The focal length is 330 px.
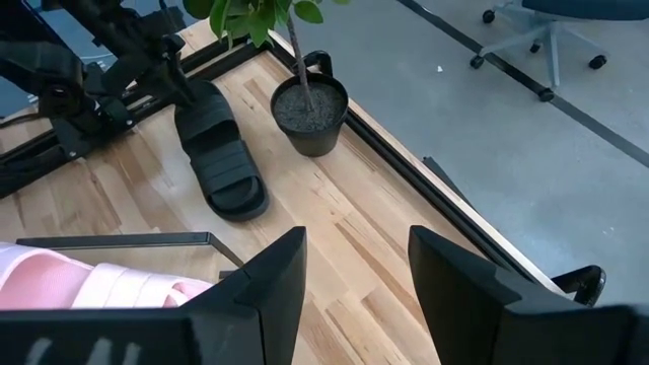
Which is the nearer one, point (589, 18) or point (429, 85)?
point (589, 18)

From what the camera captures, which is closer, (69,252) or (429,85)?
(69,252)

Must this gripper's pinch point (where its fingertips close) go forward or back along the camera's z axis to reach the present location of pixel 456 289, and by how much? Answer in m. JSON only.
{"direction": "back", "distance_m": 0.035}

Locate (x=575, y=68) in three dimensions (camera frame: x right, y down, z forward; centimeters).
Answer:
(137.8, -64.6, 183.3)

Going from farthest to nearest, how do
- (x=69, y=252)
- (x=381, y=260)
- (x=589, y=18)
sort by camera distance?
(x=589, y=18)
(x=381, y=260)
(x=69, y=252)

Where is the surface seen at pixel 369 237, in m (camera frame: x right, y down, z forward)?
(0.060, 0.084, 0.509)

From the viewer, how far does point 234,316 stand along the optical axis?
47 mm

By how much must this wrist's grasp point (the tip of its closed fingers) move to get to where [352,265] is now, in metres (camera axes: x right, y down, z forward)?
(0.022, 0.104, 0.382)

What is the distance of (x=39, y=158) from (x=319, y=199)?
0.510 meters

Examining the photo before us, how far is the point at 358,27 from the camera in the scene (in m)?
2.078

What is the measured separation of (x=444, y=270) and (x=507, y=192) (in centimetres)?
162.1

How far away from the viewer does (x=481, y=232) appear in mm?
491

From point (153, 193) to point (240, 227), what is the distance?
17.2 cm

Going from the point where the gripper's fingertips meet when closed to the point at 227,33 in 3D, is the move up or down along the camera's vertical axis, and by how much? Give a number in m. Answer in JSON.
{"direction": "up", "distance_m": 0.168}

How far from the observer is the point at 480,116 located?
67.24 inches

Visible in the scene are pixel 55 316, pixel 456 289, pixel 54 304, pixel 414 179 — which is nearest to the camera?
pixel 55 316

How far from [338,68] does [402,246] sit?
1.606 meters

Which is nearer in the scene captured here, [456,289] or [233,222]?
[456,289]

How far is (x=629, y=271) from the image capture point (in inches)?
51.65

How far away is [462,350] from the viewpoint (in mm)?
73

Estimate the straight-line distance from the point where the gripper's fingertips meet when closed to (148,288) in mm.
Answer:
258

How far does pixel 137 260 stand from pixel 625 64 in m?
2.492

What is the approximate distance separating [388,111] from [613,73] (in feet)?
4.181

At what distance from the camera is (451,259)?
0.080 meters

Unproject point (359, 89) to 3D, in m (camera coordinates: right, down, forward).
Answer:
(0.160, -0.518, 1.827)

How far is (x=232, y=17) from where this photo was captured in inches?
12.53

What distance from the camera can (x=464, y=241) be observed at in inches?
19.67
